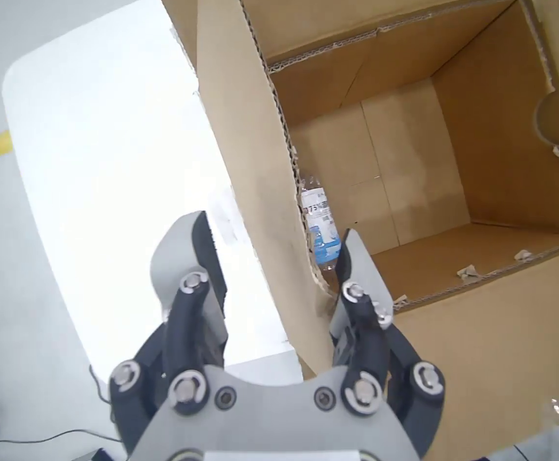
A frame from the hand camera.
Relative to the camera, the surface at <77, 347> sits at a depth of 104 cm.
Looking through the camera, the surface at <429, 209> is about 35 cm away.
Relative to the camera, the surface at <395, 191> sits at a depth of 35 cm.
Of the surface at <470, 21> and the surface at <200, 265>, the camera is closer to the surface at <200, 265>.
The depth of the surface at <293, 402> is 5 cm.
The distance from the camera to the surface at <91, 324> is 38 cm.
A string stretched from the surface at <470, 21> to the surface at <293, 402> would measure 34 cm.
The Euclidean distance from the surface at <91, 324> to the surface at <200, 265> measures 44 cm.
